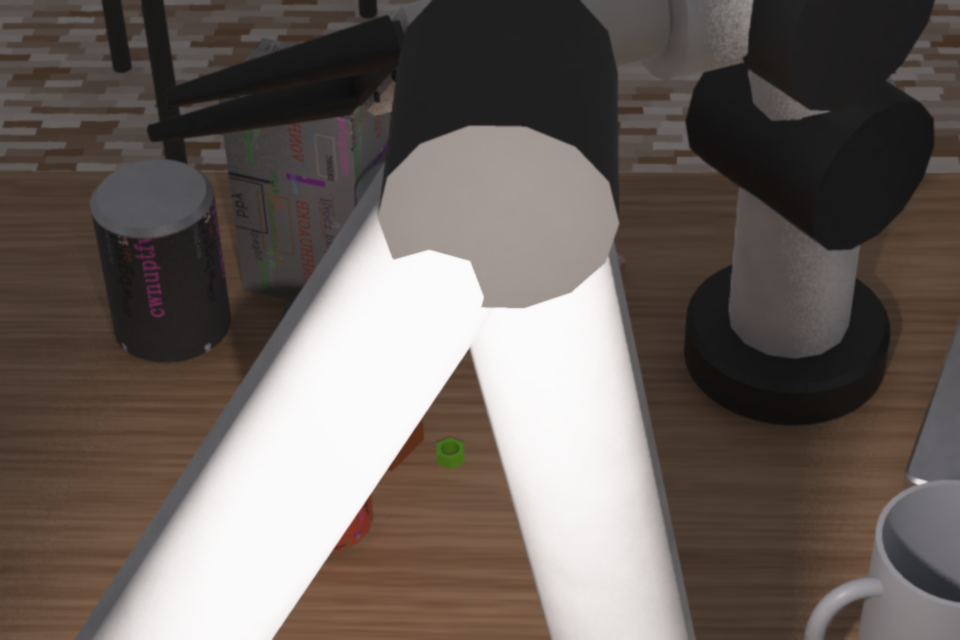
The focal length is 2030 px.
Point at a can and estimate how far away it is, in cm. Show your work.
Pixel: (162, 260)
Opposite edges: (145, 160), (179, 362)
Size in the image = √((179 - 145)² + (362 - 160)²) = 205 px
Real size ≈ 12.7 cm
Distance = focal length × real size / size in the image = 2030 × 12.7 / 205 = 125.8 cm
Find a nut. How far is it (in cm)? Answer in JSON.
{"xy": [450, 447], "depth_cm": 120.3}
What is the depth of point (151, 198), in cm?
121.3
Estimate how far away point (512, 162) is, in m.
0.578
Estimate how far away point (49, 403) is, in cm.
124.3
